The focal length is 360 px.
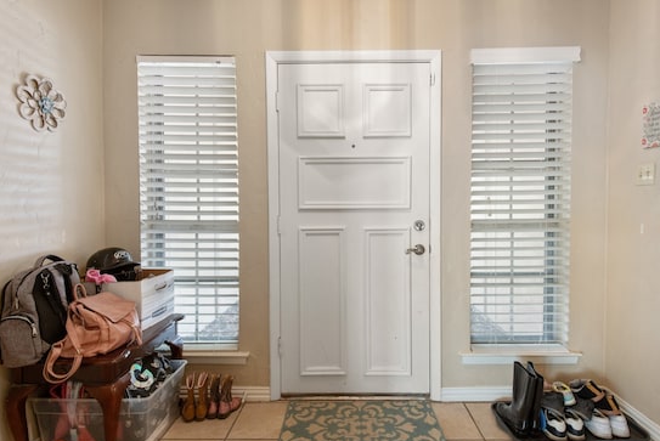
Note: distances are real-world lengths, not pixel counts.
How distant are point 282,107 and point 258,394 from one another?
1.73 meters

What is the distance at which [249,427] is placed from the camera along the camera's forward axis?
6.42 feet

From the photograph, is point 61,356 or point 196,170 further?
point 196,170

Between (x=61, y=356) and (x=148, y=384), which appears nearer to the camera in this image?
(x=61, y=356)

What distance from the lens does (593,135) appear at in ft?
6.73

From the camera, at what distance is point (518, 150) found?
6.91 ft

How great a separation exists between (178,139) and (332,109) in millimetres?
951

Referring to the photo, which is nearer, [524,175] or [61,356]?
[61,356]

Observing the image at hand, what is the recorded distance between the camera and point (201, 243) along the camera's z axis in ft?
7.39

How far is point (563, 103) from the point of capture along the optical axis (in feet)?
6.83

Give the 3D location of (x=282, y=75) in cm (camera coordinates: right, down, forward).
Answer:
(-28, -86, 216)

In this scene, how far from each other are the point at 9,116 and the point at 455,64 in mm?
2234

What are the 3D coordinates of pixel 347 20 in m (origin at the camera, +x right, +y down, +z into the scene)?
(0.10, -1.18, 2.11)

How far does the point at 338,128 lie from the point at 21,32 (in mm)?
1544

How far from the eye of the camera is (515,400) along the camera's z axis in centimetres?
186

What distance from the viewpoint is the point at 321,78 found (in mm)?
2138

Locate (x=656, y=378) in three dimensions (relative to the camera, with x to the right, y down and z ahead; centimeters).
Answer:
(164, 79, 172)

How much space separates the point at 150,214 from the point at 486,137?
209 cm

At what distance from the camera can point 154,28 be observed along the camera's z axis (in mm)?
2188

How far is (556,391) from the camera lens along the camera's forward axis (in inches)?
74.6

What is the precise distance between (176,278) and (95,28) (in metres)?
1.54
